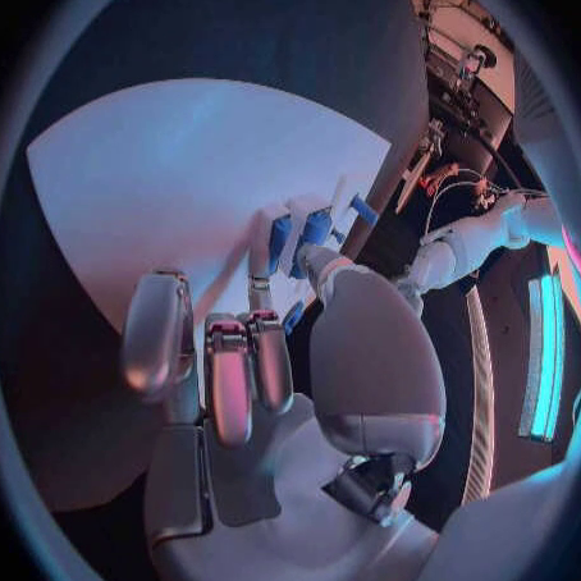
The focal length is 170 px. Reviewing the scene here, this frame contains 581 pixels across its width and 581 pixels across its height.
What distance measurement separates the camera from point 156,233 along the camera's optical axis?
0.221 ft

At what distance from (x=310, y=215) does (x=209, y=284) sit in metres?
0.091

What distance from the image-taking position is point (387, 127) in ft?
0.614

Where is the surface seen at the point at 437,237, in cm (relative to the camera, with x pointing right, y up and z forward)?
(35.5, 10.6, 31.9)

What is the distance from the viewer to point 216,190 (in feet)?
0.269

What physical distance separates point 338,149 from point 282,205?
0.248 feet

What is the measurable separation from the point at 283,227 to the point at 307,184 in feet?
0.164

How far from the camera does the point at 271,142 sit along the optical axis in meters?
0.089

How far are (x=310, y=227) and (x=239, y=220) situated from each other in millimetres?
57

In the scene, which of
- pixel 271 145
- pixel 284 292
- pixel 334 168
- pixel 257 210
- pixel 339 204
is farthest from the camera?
pixel 284 292

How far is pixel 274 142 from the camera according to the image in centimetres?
9.0

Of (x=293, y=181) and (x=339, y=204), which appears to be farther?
(x=339, y=204)

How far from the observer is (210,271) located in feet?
0.373

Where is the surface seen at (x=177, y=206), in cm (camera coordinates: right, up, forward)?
(-5.5, 3.3, 6.9)

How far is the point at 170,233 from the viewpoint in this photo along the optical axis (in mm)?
74

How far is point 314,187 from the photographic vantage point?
15.0 cm

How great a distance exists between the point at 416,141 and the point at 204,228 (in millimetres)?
642

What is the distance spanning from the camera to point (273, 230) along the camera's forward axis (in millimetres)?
118

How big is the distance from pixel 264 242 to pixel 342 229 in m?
0.200

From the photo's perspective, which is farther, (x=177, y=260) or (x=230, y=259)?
(x=230, y=259)

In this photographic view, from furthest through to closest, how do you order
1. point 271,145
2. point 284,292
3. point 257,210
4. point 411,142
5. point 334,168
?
1. point 411,142
2. point 284,292
3. point 334,168
4. point 257,210
5. point 271,145

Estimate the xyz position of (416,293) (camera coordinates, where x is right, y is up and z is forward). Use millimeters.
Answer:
(295, -4, 338)

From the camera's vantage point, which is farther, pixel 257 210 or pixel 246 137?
pixel 257 210
